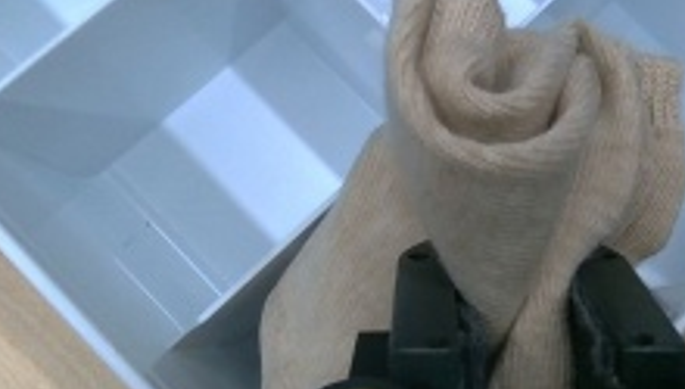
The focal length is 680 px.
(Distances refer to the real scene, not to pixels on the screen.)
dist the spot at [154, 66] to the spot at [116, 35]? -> roughly 2.0 cm
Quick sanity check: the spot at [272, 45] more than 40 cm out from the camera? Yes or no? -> no
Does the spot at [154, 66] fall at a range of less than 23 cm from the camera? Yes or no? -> yes
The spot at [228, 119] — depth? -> I'd estimate 20.1 cm.
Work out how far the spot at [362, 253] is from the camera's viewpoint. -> Maybe 9.4 cm.
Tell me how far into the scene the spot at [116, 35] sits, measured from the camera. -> Around 16.0 cm.
